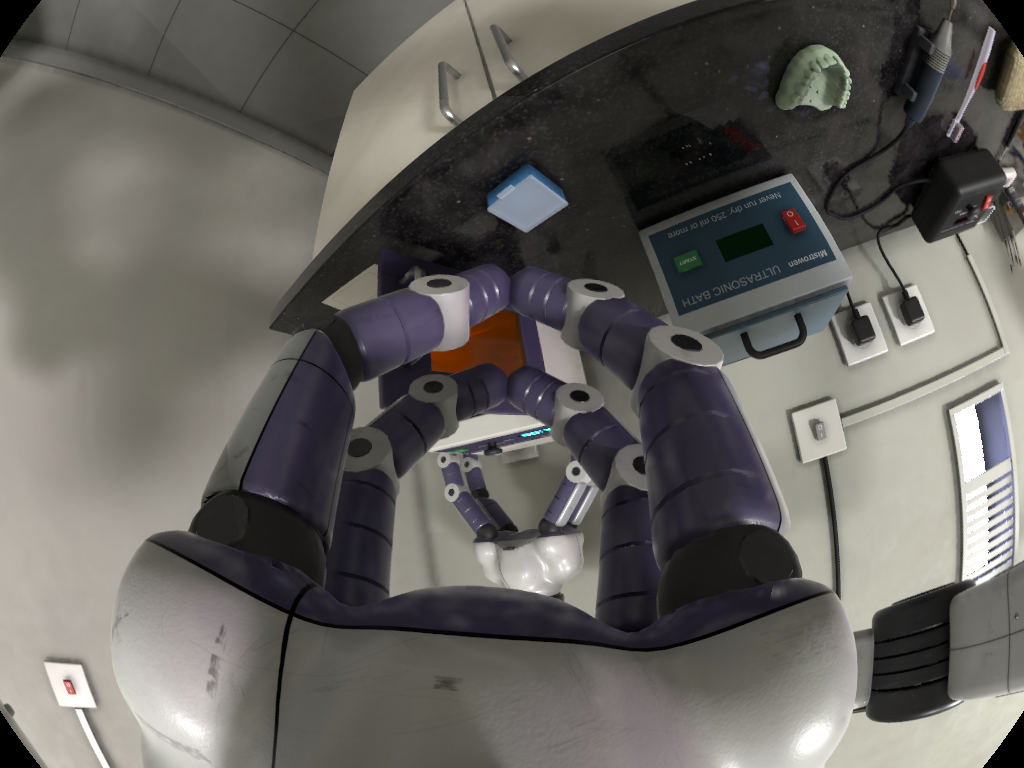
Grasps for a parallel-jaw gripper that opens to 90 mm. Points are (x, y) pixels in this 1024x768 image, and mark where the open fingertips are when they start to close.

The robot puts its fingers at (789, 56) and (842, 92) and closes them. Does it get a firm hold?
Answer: Yes

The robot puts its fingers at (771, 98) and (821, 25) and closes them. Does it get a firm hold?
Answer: No

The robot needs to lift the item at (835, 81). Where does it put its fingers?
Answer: [[781, 115], [838, 48]]

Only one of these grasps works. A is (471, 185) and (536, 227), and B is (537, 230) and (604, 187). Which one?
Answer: A

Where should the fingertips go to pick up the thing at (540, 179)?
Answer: [[484, 209], [566, 178]]

